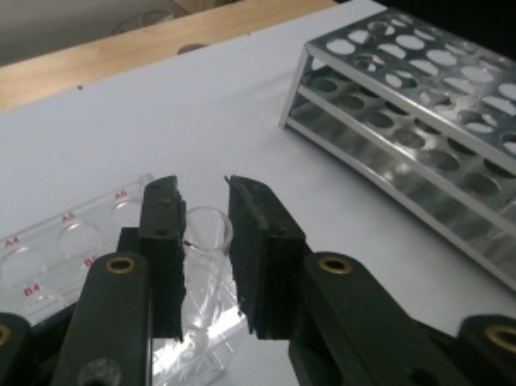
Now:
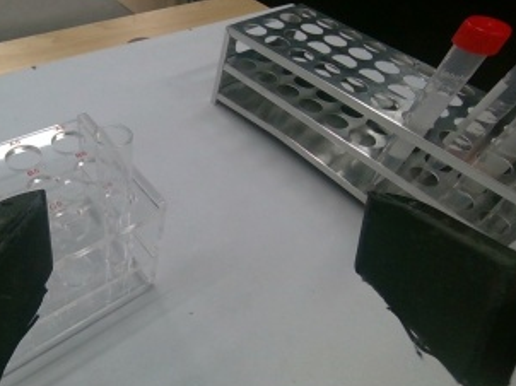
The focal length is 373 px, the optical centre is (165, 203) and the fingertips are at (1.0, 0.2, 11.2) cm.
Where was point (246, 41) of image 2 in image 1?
[330, 62]
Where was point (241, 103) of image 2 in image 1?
[315, 127]
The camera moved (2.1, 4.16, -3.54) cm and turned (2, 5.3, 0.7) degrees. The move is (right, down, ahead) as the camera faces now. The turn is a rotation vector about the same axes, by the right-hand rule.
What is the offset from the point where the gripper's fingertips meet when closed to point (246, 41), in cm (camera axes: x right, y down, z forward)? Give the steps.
Match in image 1: (330, 62)
Lens distortion: small
Without the rotation = (330, 62) rotated by (-2, -5.3, -0.7) degrees = (287, 80)
Parallax in x = 287 - 246 = 41 px
Pixels from centre = 287 - 165 = 122 px
Depth = (focal length * move right - pixels from centre * move ahead) / parallax = (373 * 2.1 - 122 * (-3.54)) / 41 = (783.3 - (-431.88)) / 41 = 1215.18 / 41 = 29.6 cm
Right of the camera = (x - centre x) * depth / focal length = (246 - 165) * 29.6 / 373 = 6.4 cm
Down from the camera = (y - centre y) * depth / focal length = (41 - 203) * 29.6 / 373 = -12.9 cm
Offset = (right, down, depth) - fingertips = (6.4, -12.9, 29.6) - (1.0, 0.2, 11.2) = (5.4, -13.1, 18.4) cm
Between the fingers? no
